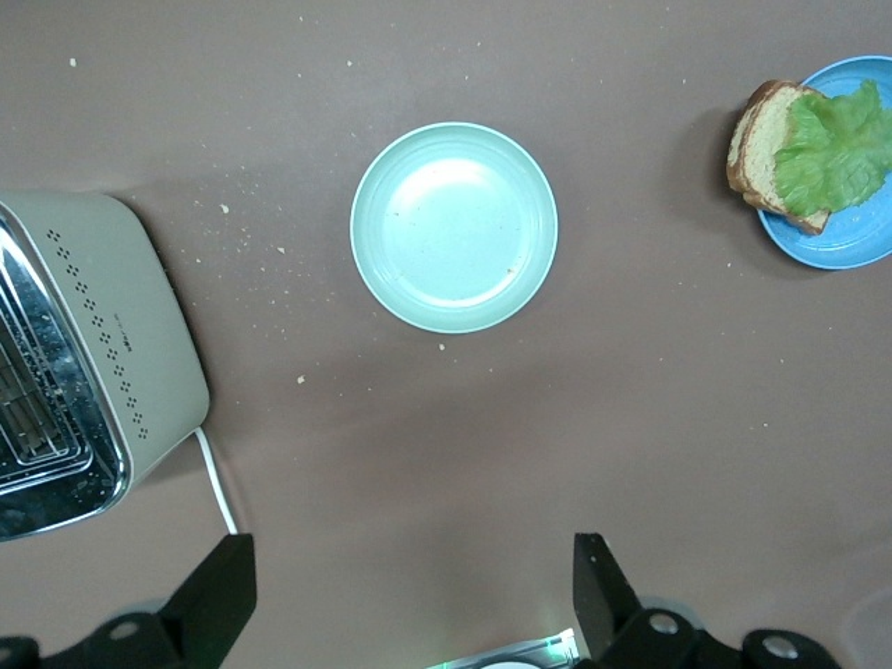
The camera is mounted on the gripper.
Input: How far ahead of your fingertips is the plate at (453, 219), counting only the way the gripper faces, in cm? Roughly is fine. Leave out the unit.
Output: 38
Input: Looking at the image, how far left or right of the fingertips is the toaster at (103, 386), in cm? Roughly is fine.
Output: left by 24
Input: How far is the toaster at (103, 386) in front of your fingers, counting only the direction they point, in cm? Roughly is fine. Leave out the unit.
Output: 22
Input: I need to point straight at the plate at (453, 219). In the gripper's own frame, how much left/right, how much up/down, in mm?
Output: right by 13 and up by 148
